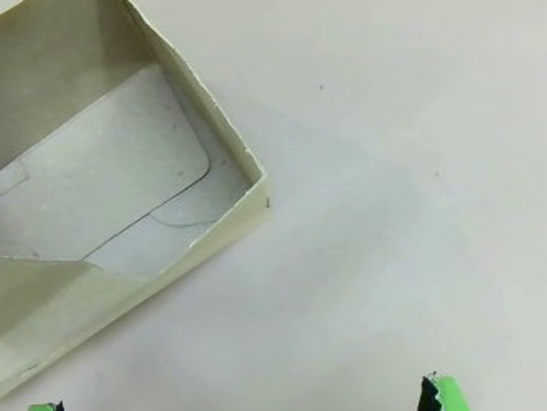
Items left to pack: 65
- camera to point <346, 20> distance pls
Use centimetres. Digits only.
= 25.1
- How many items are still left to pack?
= 65 items
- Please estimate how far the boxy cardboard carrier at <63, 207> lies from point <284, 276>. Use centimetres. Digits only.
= 9.7
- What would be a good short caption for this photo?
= Open empty box on a pale surface
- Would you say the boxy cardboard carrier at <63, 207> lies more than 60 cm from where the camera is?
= No
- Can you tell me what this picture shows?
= An open, empty cardboard box sits at the upper left of a plain pale surface, with green gripper tips just visible along the bottom edge.
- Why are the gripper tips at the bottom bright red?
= They're not red; they're green.
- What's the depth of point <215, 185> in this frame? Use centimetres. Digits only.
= 24.1
